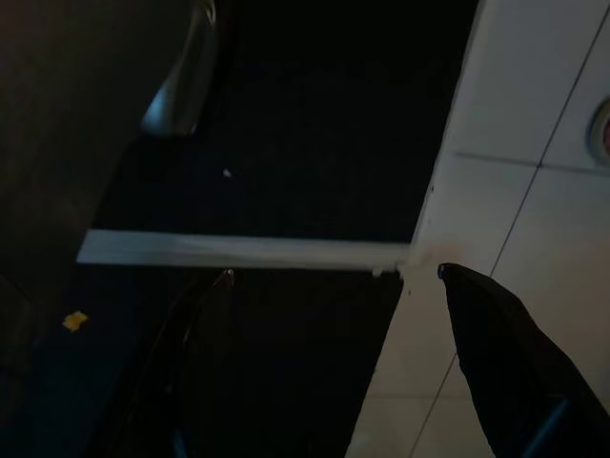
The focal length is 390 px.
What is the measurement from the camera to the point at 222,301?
99 mm

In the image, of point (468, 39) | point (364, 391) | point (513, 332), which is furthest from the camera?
point (364, 391)

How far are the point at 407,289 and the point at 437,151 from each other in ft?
0.976

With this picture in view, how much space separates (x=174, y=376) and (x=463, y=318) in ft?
0.225

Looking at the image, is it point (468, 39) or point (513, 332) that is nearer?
point (513, 332)

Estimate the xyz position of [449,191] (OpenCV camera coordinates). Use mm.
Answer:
(275, -63, 737)

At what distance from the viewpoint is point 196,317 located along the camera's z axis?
82 mm

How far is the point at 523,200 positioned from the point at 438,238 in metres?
0.178

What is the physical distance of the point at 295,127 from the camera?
65.8 centimetres

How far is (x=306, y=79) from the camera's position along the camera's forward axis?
2.058ft

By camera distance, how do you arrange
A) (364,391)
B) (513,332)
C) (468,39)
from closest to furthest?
(513,332), (468,39), (364,391)

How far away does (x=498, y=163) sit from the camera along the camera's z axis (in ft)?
2.374

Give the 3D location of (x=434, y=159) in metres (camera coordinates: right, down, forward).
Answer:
(0.239, -0.120, 0.716)

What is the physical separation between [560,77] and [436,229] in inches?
13.31

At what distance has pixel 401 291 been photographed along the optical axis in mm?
833

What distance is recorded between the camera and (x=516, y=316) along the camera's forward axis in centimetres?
8.0

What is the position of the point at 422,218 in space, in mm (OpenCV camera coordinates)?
(232, -13, 764)

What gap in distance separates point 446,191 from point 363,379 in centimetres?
48.6

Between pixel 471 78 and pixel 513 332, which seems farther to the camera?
pixel 471 78

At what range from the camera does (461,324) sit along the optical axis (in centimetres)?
9.7

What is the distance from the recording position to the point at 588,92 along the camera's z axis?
679mm

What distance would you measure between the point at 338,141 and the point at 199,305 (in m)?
0.617

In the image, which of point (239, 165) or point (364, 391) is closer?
point (239, 165)
